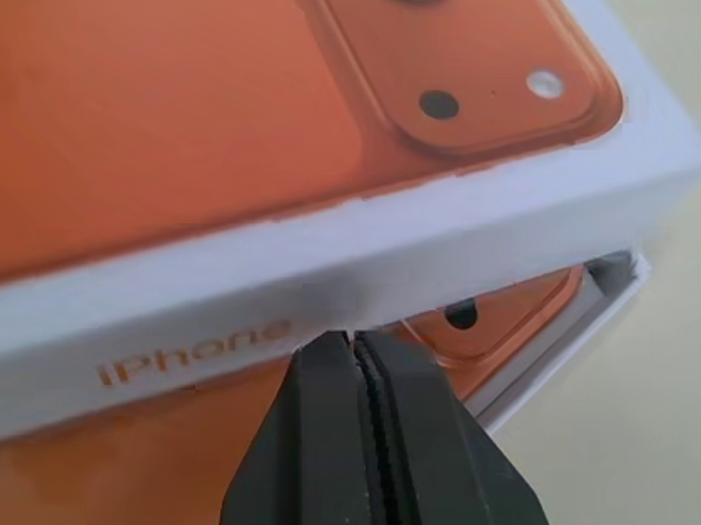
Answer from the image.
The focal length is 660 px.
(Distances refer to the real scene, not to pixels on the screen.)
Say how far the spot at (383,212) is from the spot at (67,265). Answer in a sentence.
They're about 45 millimeters apart.
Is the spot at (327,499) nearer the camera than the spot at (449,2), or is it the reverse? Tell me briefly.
The spot at (327,499), it seems.
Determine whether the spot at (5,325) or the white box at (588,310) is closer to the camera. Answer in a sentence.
That would be the spot at (5,325).
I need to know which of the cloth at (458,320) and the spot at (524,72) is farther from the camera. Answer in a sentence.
I'd need a view that shows the cloth, and this one doesn't.
